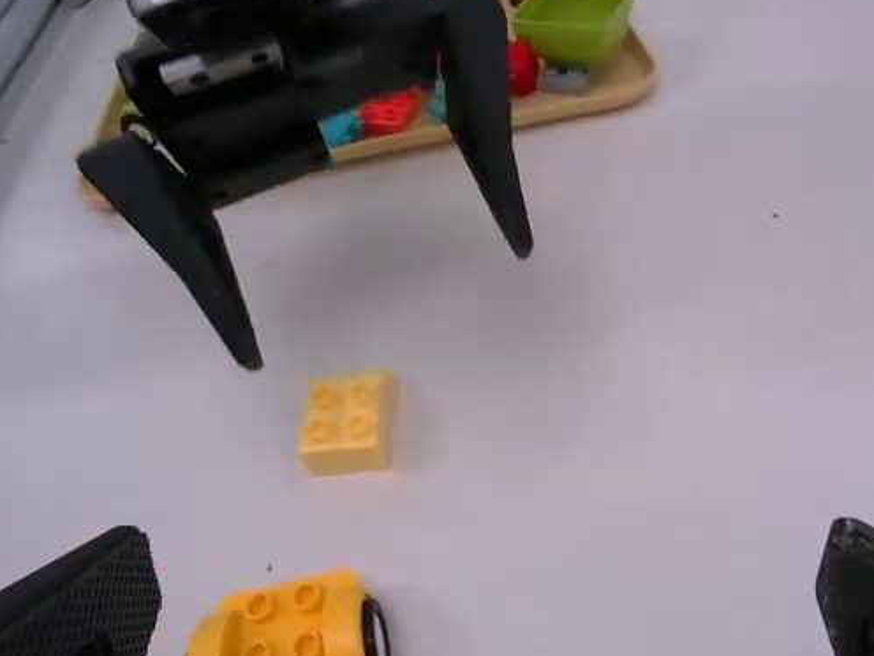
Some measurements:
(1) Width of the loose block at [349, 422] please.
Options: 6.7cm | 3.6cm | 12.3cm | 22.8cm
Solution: 3.6cm
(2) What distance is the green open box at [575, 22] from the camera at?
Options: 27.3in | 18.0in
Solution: 18.0in
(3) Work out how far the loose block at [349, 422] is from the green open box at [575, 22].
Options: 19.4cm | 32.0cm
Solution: 32.0cm
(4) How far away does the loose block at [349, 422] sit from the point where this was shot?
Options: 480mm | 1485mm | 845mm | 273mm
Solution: 273mm
